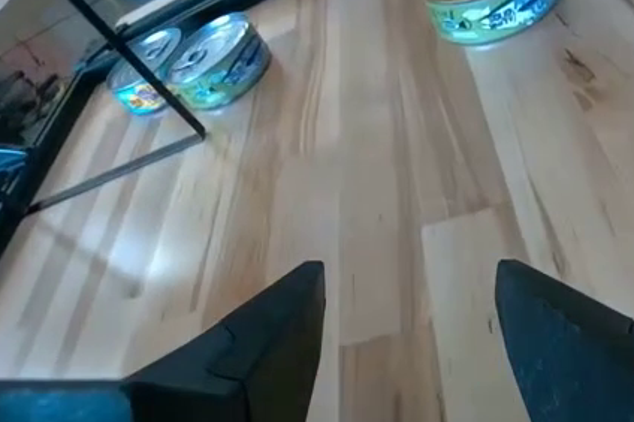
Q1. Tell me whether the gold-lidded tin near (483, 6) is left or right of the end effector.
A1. Right, judging by the image.

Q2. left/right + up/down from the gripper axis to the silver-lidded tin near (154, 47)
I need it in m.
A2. The gripper should go 0.22 meters to the left and 0.04 meters up.

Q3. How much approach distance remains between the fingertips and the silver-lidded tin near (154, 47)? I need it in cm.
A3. That'd be 39 centimeters.

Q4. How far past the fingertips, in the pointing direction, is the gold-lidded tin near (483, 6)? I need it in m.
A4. About 0.20 meters, forward only.

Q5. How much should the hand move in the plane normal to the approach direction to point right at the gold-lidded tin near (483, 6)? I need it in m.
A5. To line the gripper up with the gold-lidded tin near (483, 6) in its own frame, it should move 0.05 meters to the right and 0.07 meters up.

